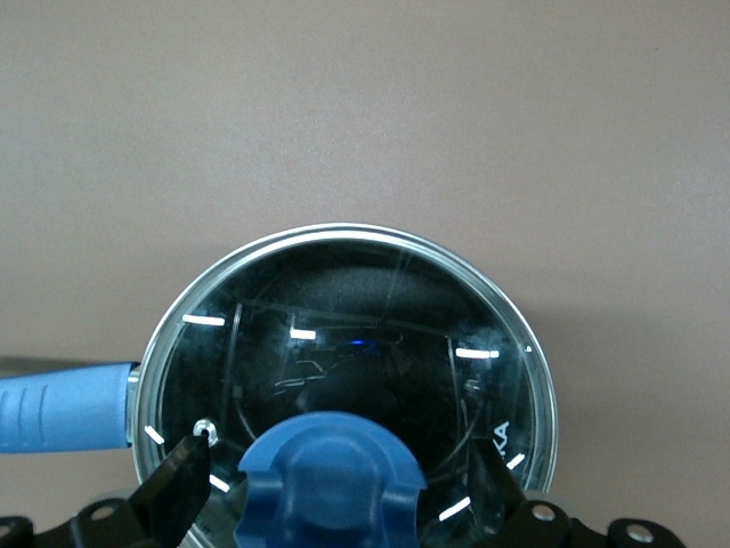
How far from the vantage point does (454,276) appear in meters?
0.179

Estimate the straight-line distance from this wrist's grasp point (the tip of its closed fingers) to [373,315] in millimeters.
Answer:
53

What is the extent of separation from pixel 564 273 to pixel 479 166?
0.080 meters

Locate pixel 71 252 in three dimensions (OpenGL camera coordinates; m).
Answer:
(-0.180, 0.016, -0.265)

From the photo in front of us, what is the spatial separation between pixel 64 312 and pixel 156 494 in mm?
205

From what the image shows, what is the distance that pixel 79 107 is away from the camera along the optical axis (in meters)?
0.257

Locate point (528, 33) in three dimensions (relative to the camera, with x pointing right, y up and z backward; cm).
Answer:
(9.0, 13.8, -24.6)

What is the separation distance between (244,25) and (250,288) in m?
0.165

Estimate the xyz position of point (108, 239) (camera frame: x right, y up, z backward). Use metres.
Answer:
(-0.156, 0.024, -0.263)

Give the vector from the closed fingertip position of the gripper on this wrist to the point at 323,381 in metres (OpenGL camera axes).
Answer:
(-0.008, 0.020, -0.016)

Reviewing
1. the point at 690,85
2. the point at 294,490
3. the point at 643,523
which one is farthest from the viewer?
the point at 690,85

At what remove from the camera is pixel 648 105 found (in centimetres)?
24.8

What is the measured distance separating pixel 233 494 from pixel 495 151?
219mm

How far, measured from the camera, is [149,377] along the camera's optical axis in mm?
183

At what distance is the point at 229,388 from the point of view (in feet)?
0.609

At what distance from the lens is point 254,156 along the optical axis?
0.843 feet

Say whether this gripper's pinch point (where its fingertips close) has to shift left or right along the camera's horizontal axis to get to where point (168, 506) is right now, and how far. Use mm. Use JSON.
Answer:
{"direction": "left", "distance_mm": 44}

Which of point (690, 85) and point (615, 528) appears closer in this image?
point (615, 528)

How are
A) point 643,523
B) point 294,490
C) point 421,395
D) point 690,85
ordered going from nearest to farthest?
point 643,523
point 294,490
point 421,395
point 690,85

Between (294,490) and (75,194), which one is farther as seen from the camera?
(75,194)

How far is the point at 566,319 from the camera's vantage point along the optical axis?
0.852 feet

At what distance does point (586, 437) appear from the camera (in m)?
0.265

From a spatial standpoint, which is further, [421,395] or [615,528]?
[421,395]

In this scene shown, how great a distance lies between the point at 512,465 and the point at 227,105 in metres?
0.238

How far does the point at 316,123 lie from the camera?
0.254 metres

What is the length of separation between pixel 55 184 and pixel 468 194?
24.5cm

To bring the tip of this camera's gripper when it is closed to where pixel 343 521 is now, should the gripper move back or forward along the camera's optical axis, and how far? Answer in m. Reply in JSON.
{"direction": "back", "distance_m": 0.032}
